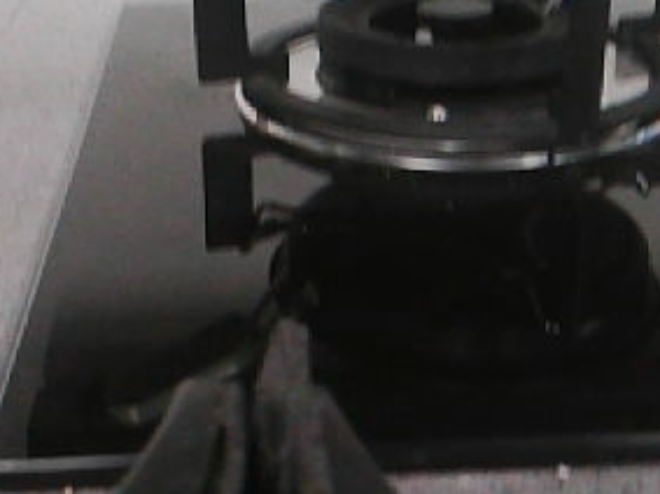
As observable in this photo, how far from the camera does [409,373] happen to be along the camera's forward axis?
0.281m

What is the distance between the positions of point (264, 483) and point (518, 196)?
0.888ft

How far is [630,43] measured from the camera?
1.589 feet

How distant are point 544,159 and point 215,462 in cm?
30.4

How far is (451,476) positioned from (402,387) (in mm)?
31

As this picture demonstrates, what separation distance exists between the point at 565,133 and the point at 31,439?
0.216 metres

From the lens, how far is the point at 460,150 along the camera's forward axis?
0.388 m

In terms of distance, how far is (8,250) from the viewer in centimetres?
35.2

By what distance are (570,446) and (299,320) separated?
82 mm

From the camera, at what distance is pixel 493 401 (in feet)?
0.887

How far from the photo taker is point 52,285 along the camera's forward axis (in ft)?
1.069

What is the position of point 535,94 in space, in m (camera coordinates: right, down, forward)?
(0.074, -0.055, 0.414)

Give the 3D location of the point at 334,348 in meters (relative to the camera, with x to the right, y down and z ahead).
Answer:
(0.001, 0.026, 0.292)

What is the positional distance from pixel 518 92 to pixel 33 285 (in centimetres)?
19.0

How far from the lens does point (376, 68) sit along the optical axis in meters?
0.420

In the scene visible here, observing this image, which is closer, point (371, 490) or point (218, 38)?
point (371, 490)

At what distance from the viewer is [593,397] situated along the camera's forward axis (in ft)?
0.892

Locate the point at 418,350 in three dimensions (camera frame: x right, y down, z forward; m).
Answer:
(0.022, 0.026, 0.290)

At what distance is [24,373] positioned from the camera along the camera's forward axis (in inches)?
11.15
